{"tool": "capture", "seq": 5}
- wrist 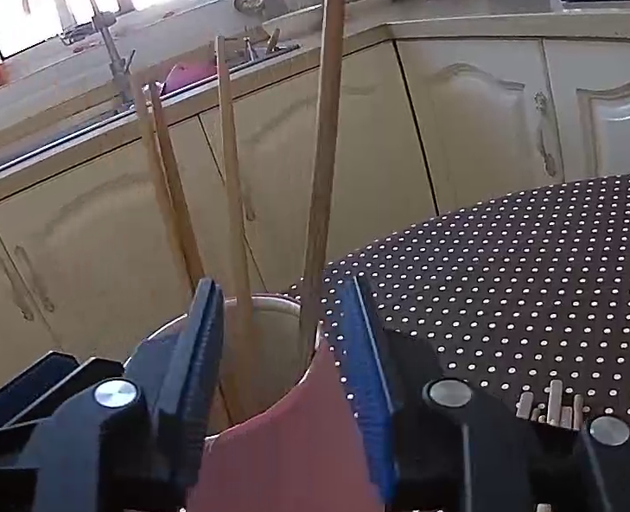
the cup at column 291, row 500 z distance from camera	17 cm
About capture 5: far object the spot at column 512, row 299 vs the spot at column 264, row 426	The spot at column 512, row 299
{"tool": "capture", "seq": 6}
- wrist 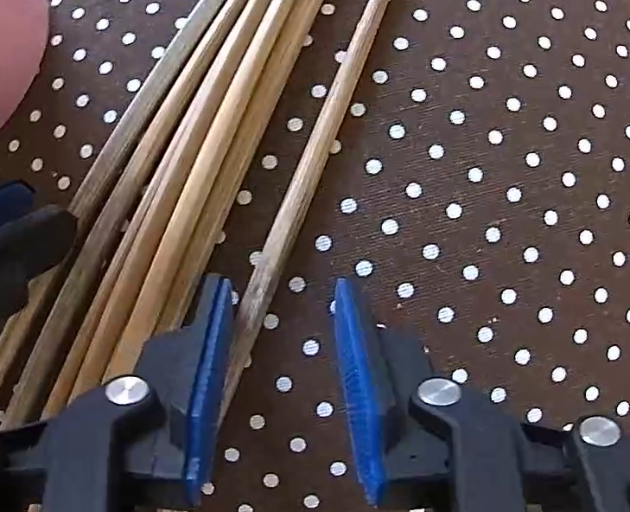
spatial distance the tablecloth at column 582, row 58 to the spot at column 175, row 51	15 cm
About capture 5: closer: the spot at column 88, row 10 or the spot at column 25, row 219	The spot at column 25, row 219
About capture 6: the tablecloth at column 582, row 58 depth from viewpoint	16 cm
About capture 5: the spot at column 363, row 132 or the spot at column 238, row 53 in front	The spot at column 363, row 132
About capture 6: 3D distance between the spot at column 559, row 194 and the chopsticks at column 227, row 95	11 cm
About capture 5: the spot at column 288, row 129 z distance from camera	98 cm
